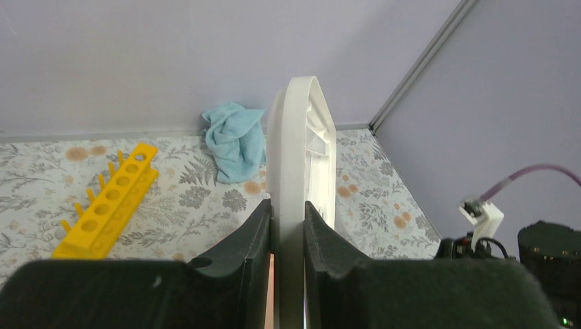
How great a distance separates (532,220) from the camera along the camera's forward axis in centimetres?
70.8

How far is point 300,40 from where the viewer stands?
68.5 cm

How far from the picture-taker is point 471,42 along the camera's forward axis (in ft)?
2.583

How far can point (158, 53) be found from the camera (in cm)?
58.2

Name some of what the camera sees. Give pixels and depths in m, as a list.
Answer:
- yellow test-tube rack [106, 201]: 0.499 m
- lid [302, 137]: 0.118 m

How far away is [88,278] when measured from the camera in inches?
1.26

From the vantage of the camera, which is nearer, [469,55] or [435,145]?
[469,55]

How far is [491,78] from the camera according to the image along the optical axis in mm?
753

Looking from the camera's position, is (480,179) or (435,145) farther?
(435,145)

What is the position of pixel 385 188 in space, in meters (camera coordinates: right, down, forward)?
(0.286, 0.063, 0.902)

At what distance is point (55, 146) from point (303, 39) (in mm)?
595

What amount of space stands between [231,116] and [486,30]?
691 mm

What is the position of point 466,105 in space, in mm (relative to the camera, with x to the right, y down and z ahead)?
(486, -172, 816)

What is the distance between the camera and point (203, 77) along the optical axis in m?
0.669

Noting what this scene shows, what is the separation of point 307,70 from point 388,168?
1.388 ft

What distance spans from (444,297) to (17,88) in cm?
74.6

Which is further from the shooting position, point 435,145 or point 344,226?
point 435,145

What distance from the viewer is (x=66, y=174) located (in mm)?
594
